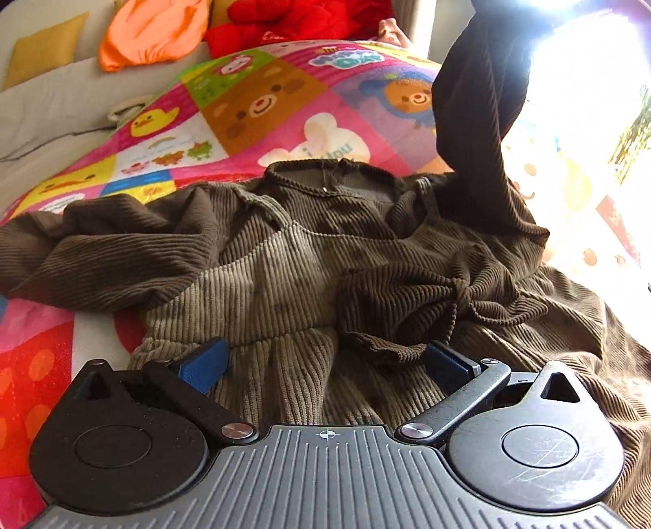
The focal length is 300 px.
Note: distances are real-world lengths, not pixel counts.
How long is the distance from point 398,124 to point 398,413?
1.224ft

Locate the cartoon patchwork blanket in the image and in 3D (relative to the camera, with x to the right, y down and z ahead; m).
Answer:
(252, 101), at (-0.127, -0.285, 0.451)

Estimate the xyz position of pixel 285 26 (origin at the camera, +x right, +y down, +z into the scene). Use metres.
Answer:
(-0.114, -0.665, 0.631)

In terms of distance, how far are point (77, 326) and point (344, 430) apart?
173 mm

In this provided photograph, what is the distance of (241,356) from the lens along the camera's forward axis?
5.63 inches

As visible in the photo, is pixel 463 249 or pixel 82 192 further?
pixel 82 192

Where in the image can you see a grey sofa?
[53,109]

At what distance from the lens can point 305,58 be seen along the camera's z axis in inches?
18.46

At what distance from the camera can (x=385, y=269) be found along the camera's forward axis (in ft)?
0.585

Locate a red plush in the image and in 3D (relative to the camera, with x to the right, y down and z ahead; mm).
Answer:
[293, 20], at (-93, -681, 623)

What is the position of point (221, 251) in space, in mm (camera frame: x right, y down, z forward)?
(-70, -13, 195)

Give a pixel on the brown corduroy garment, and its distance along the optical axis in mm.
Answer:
(284, 260), 192 mm

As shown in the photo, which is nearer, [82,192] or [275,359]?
[275,359]

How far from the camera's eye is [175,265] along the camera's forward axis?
0.505ft

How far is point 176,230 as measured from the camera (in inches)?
7.40

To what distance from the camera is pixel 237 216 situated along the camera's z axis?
0.247 m

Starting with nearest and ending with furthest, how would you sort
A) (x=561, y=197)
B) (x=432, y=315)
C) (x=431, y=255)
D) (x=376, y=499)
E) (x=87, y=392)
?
(x=376, y=499) < (x=87, y=392) < (x=432, y=315) < (x=431, y=255) < (x=561, y=197)

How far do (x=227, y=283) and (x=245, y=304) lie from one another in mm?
17

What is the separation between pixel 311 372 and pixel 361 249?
9.3cm

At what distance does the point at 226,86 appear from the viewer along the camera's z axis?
504mm

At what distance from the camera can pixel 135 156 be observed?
440mm

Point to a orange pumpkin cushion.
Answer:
(154, 32)
